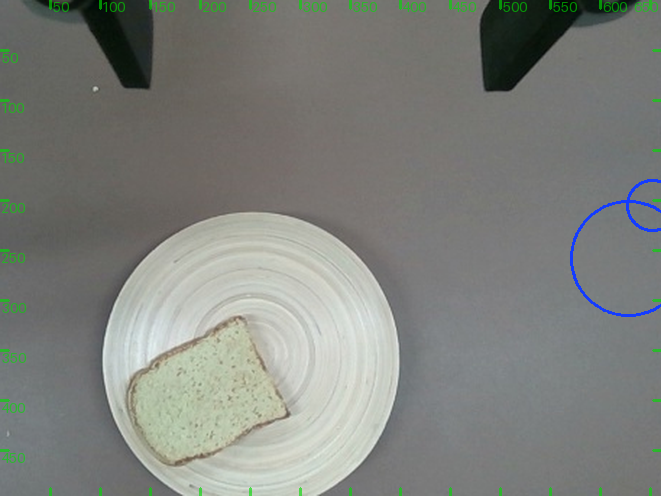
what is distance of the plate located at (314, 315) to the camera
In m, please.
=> 0.603 m.
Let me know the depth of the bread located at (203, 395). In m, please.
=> 0.552 m.
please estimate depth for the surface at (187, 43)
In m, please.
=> 0.652 m.
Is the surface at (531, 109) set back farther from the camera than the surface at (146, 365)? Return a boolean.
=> True
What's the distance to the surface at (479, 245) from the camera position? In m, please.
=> 0.650 m.
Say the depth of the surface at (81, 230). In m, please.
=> 0.602 m.
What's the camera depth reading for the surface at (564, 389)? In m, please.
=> 0.631 m.
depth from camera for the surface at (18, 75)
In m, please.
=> 0.622 m.
